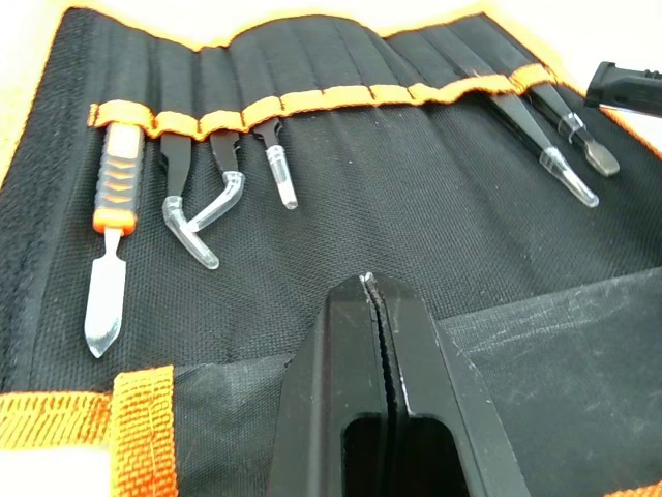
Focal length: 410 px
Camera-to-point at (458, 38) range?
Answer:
about 18.4 cm
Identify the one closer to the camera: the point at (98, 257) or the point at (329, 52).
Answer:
the point at (98, 257)
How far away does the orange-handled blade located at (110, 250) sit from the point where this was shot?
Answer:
about 10.0 cm
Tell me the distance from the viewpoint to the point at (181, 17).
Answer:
about 18.1 cm
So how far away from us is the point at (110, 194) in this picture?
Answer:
about 10.7 cm
